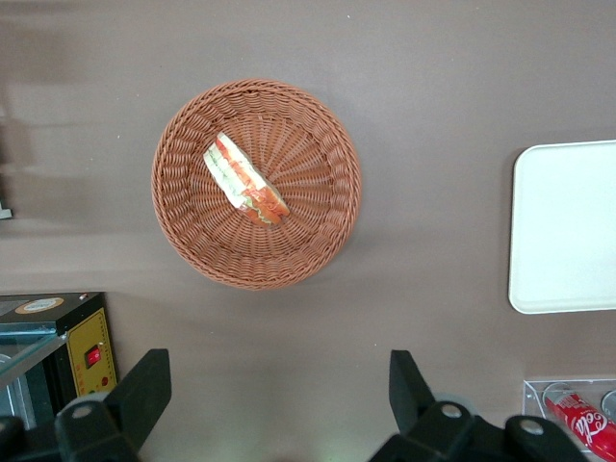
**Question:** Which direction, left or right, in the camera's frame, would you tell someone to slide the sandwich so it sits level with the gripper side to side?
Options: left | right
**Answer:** right

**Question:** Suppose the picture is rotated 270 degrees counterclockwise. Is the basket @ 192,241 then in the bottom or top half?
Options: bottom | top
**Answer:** top

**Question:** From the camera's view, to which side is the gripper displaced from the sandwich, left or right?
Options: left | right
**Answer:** right

